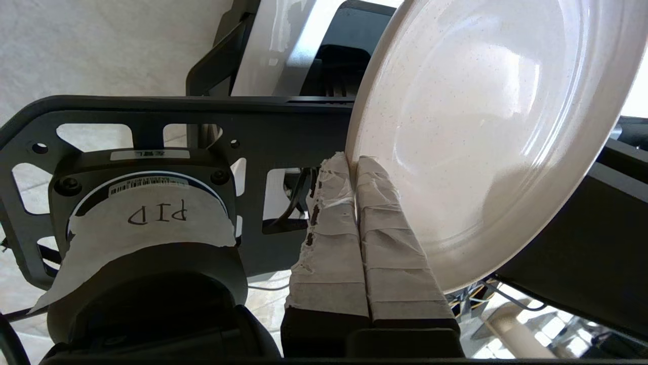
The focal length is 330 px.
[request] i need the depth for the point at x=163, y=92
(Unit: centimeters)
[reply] 62.0 cm
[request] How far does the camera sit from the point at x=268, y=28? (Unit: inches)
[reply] 15.6 in
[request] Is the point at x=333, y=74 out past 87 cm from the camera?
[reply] no
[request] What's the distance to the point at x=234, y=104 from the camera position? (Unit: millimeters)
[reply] 207 mm
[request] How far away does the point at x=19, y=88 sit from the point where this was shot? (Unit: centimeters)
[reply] 52.8 cm
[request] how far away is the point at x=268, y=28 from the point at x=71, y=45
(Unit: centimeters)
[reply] 36.6 cm
